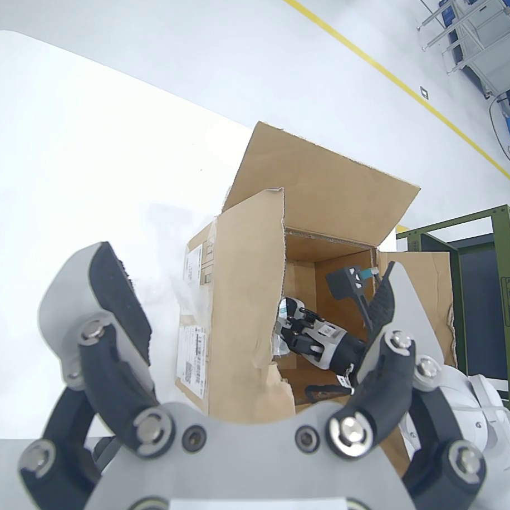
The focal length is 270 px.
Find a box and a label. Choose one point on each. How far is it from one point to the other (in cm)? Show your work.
Box: pixel (304, 212), depth ≈ 37.5 cm
Label: pixel (192, 337), depth ≈ 35.8 cm
Difference across the image ≈ 23.0 cm
Depth difference = 37.5 - 35.8 = 1.7 cm
Distance = sqrt(difference across the image^2 + depth difference^2) = sqrt(23.0^2 + 1.7^2) = 23.1 cm
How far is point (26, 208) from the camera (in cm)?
36.9
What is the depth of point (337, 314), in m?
0.526
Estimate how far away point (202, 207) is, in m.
0.505
